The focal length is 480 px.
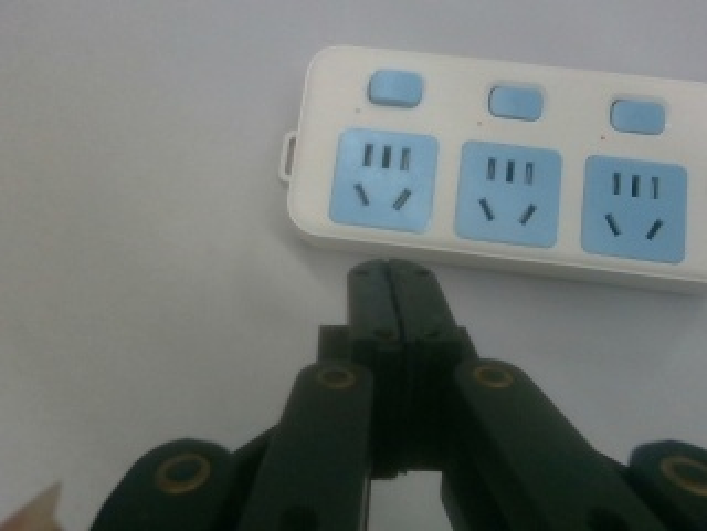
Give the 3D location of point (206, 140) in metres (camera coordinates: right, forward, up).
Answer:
(-0.061, 0.198, 0.052)

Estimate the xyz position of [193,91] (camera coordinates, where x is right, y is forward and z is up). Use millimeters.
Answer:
(-68, 201, 73)

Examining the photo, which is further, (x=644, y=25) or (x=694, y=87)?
(x=644, y=25)

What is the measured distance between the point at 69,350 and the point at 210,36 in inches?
5.61

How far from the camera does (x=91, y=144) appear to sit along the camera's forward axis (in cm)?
19.8

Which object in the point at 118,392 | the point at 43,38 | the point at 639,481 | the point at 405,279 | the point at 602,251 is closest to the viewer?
the point at 639,481

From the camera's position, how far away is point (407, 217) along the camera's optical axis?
6.38 inches

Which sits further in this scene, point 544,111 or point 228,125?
point 228,125

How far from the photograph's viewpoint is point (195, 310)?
0.188 m

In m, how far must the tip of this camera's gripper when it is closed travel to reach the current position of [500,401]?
0.049

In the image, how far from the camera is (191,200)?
0.195 meters

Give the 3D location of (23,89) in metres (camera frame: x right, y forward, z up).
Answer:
(-0.142, 0.202, 0.076)

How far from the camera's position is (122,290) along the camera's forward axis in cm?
19.0

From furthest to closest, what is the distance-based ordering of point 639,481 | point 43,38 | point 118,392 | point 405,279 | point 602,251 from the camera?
1. point 43,38
2. point 118,392
3. point 602,251
4. point 405,279
5. point 639,481

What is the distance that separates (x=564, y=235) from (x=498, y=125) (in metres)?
0.044

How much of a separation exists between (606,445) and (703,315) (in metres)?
0.063

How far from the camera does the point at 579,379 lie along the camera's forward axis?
0.183 meters

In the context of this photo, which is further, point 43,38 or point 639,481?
point 43,38

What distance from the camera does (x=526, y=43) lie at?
0.664 feet

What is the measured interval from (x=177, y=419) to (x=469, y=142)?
14.8 cm

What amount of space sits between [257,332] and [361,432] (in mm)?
131

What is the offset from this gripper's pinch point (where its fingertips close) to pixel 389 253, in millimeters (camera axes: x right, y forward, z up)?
(7, 65, 11)

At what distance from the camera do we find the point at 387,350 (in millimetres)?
82

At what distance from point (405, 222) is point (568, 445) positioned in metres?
0.110

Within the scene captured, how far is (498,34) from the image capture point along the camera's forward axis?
0.203m

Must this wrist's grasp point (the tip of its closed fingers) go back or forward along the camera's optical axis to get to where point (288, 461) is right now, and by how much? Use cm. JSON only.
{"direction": "back", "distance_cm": 5.7}

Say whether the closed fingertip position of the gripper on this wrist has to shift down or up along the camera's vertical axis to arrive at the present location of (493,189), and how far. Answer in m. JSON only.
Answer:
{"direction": "up", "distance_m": 0.032}
